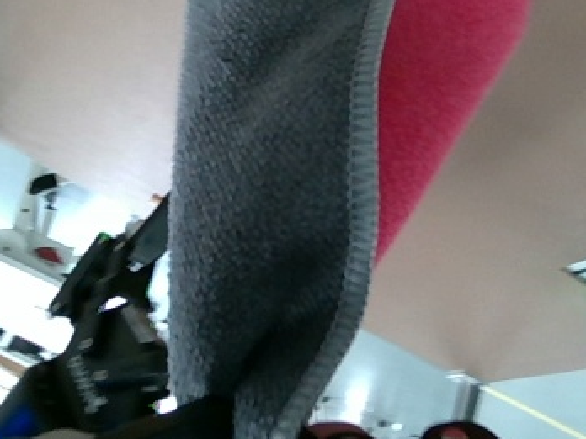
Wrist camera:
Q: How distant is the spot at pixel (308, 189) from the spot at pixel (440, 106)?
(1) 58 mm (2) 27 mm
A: (1)
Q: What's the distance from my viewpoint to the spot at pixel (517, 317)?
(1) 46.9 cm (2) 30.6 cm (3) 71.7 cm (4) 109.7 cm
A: (4)
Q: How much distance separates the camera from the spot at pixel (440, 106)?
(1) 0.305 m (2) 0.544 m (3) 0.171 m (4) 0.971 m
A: (3)
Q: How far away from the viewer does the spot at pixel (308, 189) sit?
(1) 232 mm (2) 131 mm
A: (2)
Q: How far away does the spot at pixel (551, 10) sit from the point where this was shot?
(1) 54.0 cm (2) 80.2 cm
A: (1)
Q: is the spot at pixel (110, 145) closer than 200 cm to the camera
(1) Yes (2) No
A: (1)
